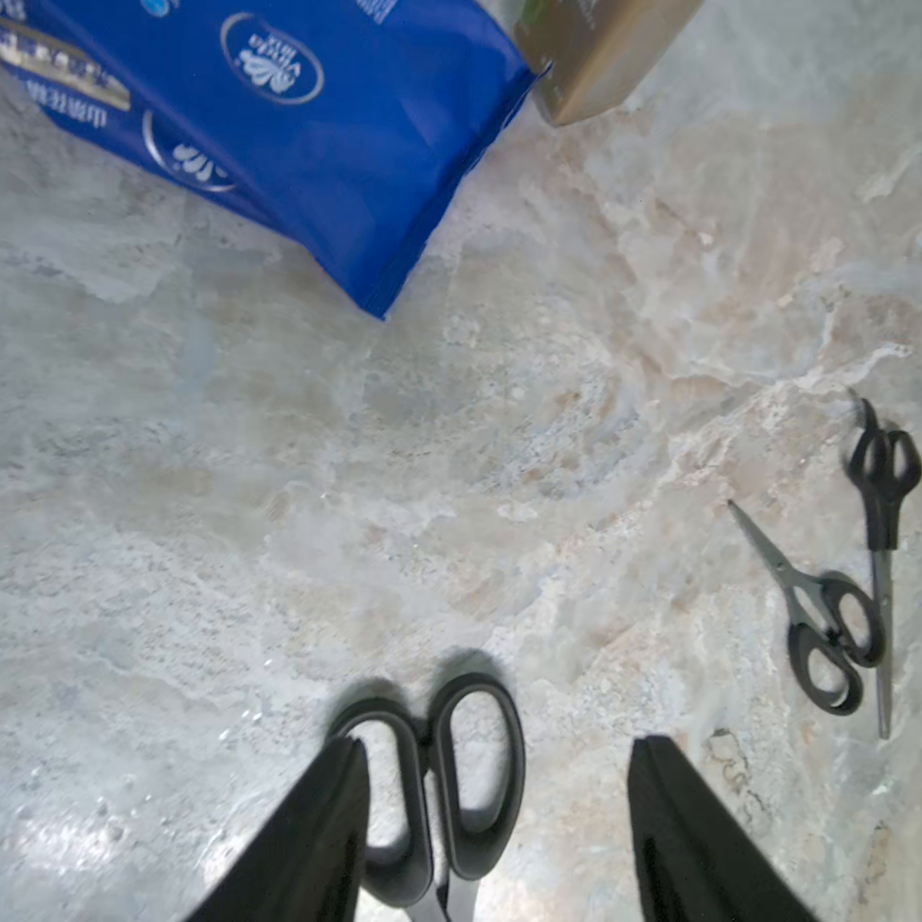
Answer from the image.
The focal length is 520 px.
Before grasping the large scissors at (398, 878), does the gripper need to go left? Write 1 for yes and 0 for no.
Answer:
1
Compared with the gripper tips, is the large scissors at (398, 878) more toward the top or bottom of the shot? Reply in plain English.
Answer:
The large scissors at (398, 878) is closer to the bottom edge than the gripper tips.
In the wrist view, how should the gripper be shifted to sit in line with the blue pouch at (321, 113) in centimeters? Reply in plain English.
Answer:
The offset is 5.4 cm to the left and 10.8 cm up.
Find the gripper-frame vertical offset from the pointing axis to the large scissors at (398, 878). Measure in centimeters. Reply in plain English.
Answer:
Looks like 11.5 cm down.
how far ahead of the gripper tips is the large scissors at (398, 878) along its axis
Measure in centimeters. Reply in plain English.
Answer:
4.0 cm in the pointing direction.
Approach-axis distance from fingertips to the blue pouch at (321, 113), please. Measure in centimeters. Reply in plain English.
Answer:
About 12.5 cm.
